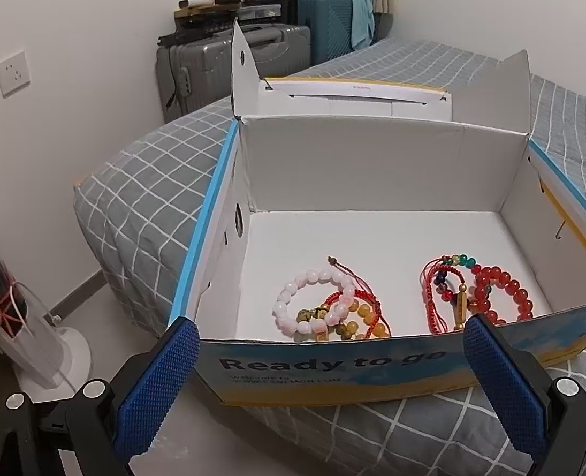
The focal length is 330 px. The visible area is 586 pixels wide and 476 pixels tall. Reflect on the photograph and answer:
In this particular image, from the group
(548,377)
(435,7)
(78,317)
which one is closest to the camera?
(548,377)

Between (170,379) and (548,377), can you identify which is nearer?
(548,377)

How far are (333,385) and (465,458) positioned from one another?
14.3 cm

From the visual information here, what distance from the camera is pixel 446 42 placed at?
42.62 inches

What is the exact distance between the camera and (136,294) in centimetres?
41.9

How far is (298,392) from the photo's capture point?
20.1 cm

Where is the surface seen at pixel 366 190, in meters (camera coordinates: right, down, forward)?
(0.083, -0.053, 0.364)

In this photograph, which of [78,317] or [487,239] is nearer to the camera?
[487,239]

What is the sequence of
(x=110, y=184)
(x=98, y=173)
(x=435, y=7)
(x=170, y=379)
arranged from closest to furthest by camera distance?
(x=170, y=379) → (x=110, y=184) → (x=98, y=173) → (x=435, y=7)

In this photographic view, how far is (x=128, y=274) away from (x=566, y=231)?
51.7 centimetres

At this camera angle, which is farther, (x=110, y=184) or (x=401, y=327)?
(x=110, y=184)

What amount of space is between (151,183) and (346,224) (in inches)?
11.10

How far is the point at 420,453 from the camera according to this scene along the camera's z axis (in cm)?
21.7

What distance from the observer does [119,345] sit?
86.6cm

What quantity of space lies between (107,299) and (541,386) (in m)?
1.168

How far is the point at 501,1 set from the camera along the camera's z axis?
0.826 meters

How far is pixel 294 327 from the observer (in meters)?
0.269

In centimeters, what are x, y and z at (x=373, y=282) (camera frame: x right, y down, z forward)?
(7.7, 4.3, 31.0)

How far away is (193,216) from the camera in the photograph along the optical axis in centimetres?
38.5

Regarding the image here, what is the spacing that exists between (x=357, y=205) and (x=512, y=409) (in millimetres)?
326

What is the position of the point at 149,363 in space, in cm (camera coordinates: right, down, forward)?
(-4.2, 3.5, 8.3)

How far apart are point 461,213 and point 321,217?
0.179 m

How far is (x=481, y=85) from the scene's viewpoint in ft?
1.329
